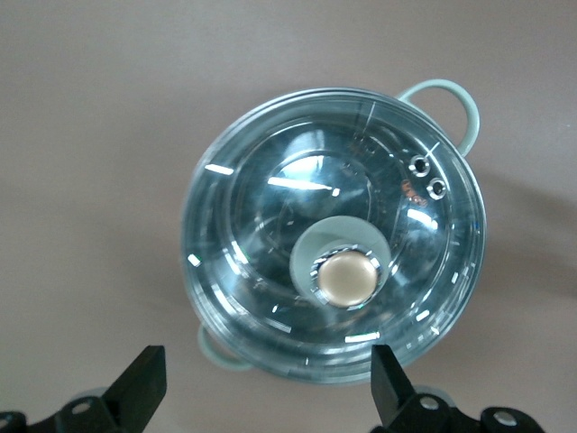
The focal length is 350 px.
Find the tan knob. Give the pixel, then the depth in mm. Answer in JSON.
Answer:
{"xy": [345, 279], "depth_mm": 219}

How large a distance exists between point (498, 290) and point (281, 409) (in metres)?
0.329

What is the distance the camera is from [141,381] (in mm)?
127

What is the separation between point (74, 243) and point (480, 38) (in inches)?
19.87

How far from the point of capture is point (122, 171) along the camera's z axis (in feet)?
1.268

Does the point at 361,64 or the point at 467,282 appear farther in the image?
the point at 361,64

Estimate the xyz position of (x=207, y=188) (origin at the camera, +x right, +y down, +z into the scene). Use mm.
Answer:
(-65, -24, 271)

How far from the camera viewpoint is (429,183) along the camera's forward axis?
0.273m

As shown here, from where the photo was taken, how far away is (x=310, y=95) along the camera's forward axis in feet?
0.808

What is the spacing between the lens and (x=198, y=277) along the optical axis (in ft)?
0.934

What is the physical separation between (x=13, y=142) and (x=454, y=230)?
451mm

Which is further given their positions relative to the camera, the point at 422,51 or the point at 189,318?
the point at 189,318

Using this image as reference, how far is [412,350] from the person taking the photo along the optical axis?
278 mm

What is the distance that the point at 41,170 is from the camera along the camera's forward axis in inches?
15.05

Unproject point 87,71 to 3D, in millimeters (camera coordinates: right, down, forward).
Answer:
(-211, -154, 358)

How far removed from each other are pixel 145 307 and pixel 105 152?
0.190 m

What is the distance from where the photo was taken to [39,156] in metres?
0.379

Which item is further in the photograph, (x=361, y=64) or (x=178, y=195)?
(x=178, y=195)
